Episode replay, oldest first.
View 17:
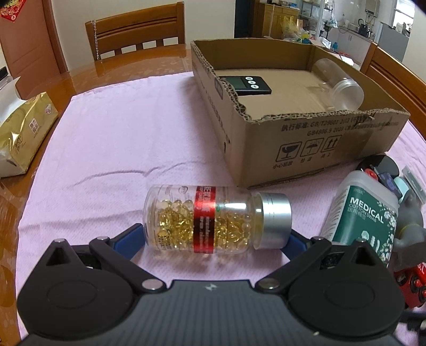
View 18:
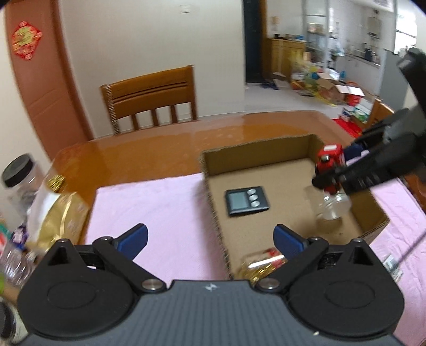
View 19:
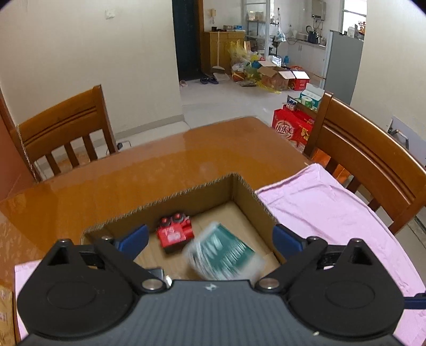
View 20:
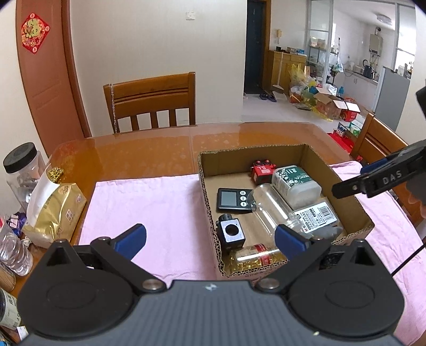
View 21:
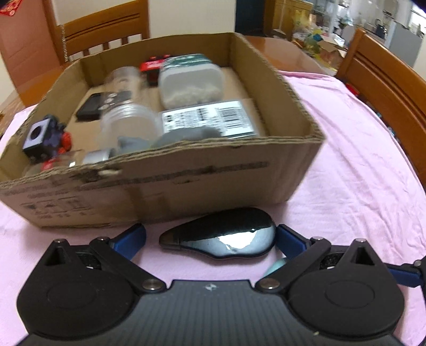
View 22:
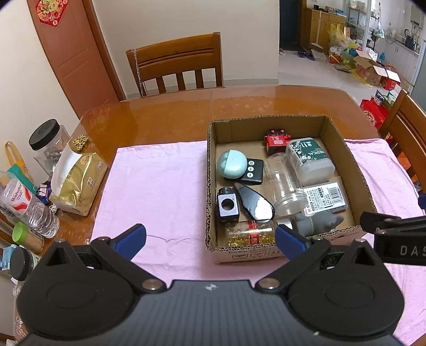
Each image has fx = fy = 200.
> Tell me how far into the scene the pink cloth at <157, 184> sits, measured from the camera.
About 38 centimetres
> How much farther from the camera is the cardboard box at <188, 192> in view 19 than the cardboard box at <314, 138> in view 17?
15 centimetres
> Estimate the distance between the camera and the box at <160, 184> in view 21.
About 11 centimetres
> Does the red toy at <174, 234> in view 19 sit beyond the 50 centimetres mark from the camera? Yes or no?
No
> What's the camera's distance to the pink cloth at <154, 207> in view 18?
About 35 centimetres
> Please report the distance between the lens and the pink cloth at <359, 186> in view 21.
About 17 centimetres
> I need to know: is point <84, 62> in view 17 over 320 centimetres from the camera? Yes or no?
No
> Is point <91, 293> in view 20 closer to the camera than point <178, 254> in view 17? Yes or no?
Yes
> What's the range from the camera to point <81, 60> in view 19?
About 121 centimetres
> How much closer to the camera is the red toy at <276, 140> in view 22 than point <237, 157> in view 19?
8 centimetres
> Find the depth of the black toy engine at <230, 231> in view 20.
About 25 centimetres
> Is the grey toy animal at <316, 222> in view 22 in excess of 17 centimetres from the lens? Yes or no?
Yes
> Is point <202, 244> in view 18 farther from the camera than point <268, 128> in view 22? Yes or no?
No
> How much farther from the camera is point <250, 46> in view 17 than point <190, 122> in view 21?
11 centimetres
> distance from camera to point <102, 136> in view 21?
About 13 centimetres
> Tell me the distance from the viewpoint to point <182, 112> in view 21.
About 18 centimetres
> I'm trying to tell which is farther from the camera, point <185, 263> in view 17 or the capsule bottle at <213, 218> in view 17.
Point <185, 263> in view 17
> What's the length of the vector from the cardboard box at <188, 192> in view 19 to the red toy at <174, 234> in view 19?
About 6 centimetres
